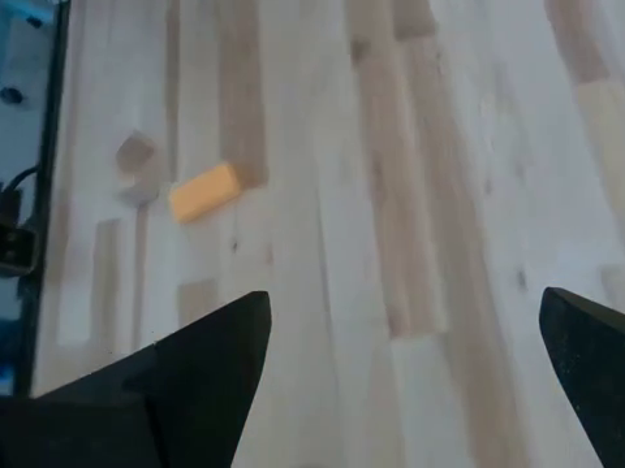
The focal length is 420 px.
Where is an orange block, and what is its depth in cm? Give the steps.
Pixel: (212, 189)
Edges: (173, 210), (236, 177)
Size in pixels = sqrt((236 - 173)^2 + (210 - 177)^2) = 71 px
Actual size: about 6.4 cm
Depth = focal length * actual size / size in pixels = 420 * 6.4 / 71 = 37.9 cm
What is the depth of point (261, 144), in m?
0.385
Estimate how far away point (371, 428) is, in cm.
30.0
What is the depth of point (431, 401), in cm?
29.7
